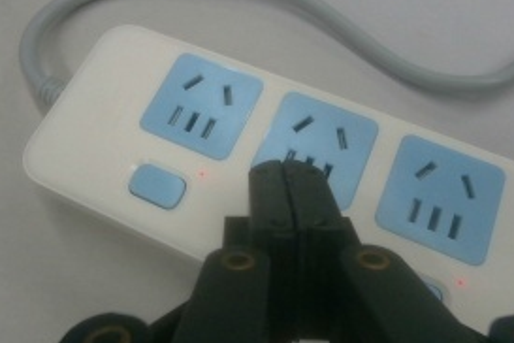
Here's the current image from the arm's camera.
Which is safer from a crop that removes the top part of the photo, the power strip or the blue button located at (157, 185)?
the blue button
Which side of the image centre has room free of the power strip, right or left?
right
